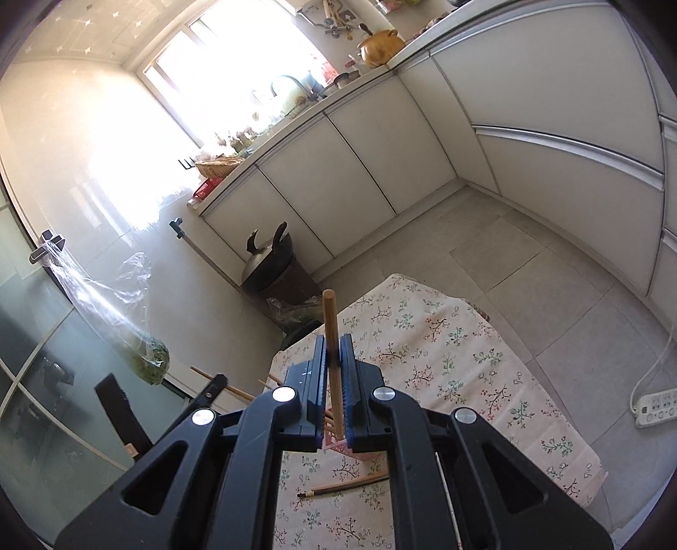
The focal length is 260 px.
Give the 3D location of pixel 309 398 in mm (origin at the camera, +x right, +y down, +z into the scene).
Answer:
(-8, 40, 81)

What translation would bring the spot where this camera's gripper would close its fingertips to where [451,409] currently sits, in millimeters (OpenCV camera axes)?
(186, 171, 220)

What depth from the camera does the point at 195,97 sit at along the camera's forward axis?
54.15 inches

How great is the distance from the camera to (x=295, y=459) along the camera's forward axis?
44.9cm

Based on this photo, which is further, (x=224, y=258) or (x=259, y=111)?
(x=259, y=111)

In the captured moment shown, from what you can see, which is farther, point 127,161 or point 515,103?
point 127,161

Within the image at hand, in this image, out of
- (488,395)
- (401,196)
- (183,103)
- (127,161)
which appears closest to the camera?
(488,395)

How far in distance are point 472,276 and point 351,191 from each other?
0.70m

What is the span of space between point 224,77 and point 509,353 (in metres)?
2.13

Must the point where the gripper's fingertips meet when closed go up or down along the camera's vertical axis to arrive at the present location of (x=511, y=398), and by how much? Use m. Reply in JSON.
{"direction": "down", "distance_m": 0.141}

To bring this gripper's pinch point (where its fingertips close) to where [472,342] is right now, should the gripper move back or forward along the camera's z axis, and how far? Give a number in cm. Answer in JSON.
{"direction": "forward", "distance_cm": 28.1}

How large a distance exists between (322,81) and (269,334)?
160.4 centimetres

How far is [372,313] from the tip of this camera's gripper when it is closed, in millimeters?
513

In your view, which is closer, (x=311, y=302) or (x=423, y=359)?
(x=423, y=359)

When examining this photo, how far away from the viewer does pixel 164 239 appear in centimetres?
89.8

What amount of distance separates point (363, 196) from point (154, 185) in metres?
1.04

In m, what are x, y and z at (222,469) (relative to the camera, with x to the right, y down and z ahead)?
(-0.034, 0.058, 0.058)

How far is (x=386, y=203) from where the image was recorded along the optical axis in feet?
4.20

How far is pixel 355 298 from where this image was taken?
47.69 inches

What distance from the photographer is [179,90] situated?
131.6cm

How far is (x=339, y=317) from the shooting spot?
69.6cm

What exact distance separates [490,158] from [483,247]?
1.157ft

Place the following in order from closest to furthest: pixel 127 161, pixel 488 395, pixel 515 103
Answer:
pixel 488 395
pixel 515 103
pixel 127 161

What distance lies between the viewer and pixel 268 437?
0.06 m

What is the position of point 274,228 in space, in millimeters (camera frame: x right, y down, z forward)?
(-304, -263, 1300)

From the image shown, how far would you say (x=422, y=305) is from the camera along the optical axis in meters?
0.55

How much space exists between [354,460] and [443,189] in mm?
1308
